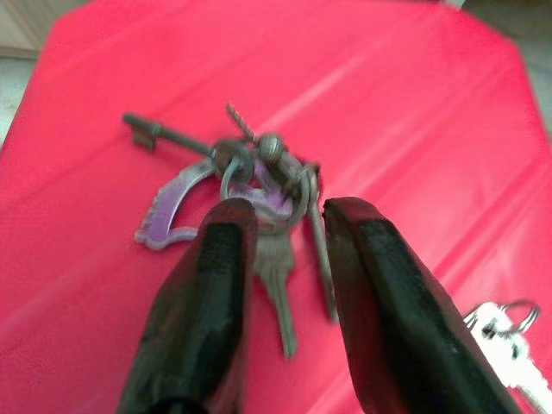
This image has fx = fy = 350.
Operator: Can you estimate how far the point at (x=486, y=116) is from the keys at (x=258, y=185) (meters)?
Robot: 0.115 m
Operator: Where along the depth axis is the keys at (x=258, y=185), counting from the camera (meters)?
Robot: 0.147 m
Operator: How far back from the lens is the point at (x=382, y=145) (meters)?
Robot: 0.156 m
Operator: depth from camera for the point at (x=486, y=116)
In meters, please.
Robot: 0.166 m
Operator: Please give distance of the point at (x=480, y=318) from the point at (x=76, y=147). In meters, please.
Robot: 0.177 m
